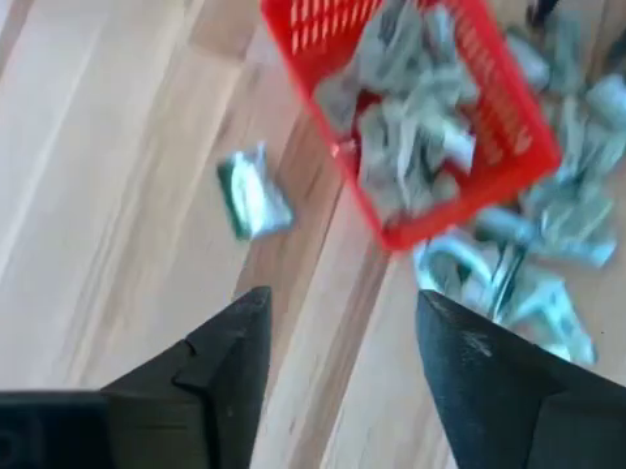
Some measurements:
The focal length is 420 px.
- real distance the spot at [539, 38] to the spot at [72, 270]: 34 centimetres
- far object the spot at [539, 38] vs the spot at [241, 434]: the spot at [539, 38]
- depth offset the spot at [46, 321] relative to the spot at [534, 383]: 19 centimetres
- the spot at [72, 270] camera depth: 25 centimetres
